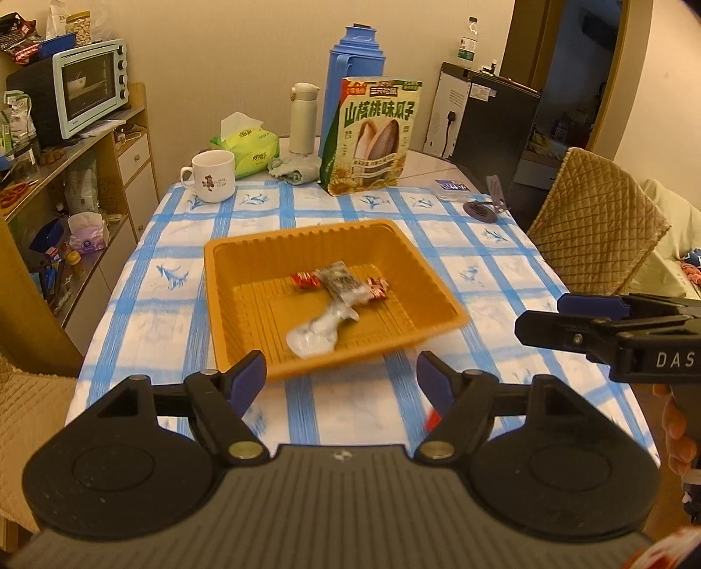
Q: Could you estimate how far the surface at (473, 394) is from the camera in inches? Round it. Reply in plain English.
A: 3in, roughly.
Q: Give a pixel on an orange tray, and its distance along the optical axis in inches.
A: (218, 280), 14in
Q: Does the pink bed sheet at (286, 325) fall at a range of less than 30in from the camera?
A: I don't see the pink bed sheet anywhere in the frame.
Q: Give a pixel on the blue thermos, and its distance along the optical axis in inches.
A: (357, 50), 23in
Q: Calculate the distance from the surface at (90, 360) to the surface at (375, 371). [inches] Round it. Reply in plain English.
A: They're about 14in apart.
